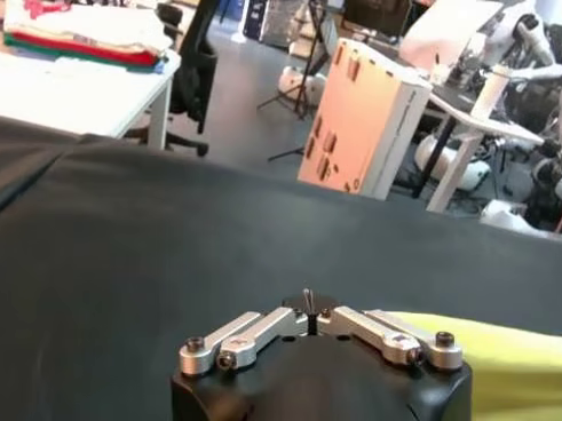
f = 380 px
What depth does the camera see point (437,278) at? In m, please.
0.46 m.
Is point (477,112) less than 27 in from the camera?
No.
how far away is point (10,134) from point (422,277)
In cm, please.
55 cm.
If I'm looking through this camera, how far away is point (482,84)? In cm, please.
246 cm.
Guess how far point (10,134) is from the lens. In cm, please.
48 cm.
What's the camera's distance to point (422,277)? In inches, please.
18 in.
